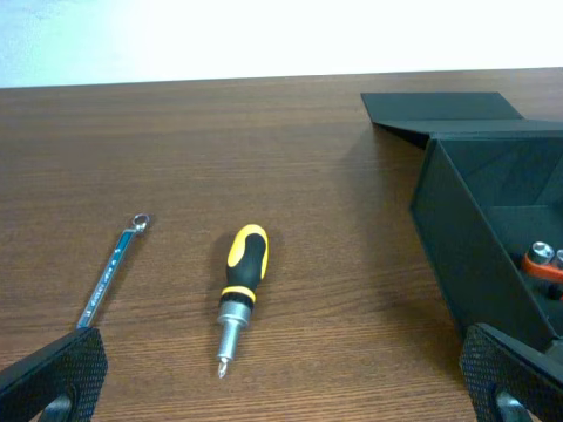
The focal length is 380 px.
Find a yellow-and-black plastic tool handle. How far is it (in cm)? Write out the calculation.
Position in the image: (246, 257)
Opposite edges: (228, 261), (265, 267)
Size in the image = sqrt((265 - 228)^2 + (267 - 261)^2) = 37 px
Physical size ≈ 2.8 cm
Distance = focal length * physical size / size in the image = 380 * 2.8 / 37 = 28.8 cm
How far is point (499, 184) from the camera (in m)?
0.345
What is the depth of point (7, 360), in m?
0.251
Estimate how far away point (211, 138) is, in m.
0.451
